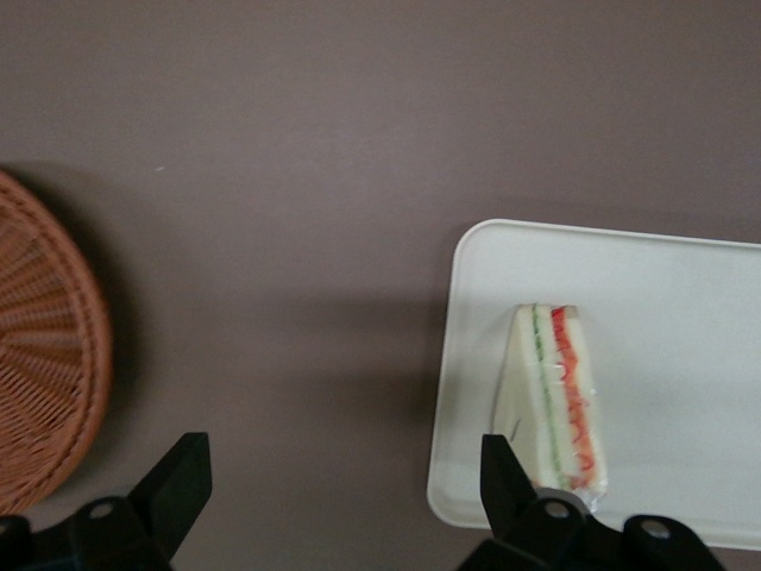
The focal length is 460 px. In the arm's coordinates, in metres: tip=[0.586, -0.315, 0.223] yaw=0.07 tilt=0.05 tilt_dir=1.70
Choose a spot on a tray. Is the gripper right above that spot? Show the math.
Tray: pixel (665, 357)
Spot straight below the gripper: (368, 324)
Error right in the image: about 0.250 m
Error up in the image: about -0.030 m
Image right, in the arm's axes = (cos(yaw), sin(yaw)) = (cos(0.07), sin(0.07)) = (0.998, 0.070)
Image up, in the arm's axes = (-sin(yaw), cos(yaw)) = (-0.070, 0.998)
Move = error right * image right + error up * image up = 0.250 * (0.998, 0.070) + (-0.030) * (-0.070, 0.998) = (0.252, -0.012) m
New position = tip + move = (0.586, -0.315) + (0.252, -0.012) = (0.838, -0.327) m
Distance to move = sqrt(0.252^2 + (-0.012)^2) = 0.252 m
Lined up (within 0.02 m)? 0.252 >= 0.02, so no
